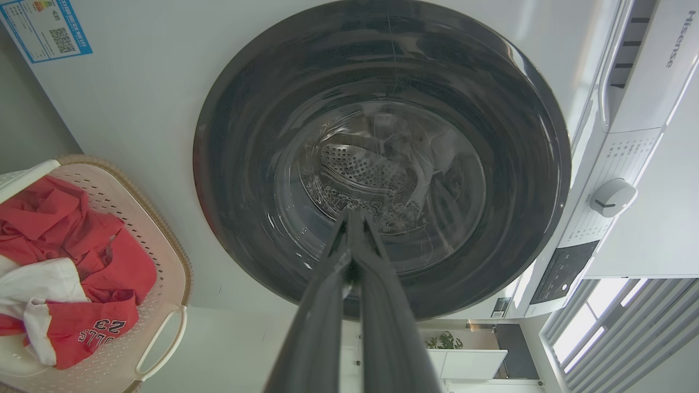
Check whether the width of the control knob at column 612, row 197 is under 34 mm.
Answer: No.
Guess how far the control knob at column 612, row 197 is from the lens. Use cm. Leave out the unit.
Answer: 35.3
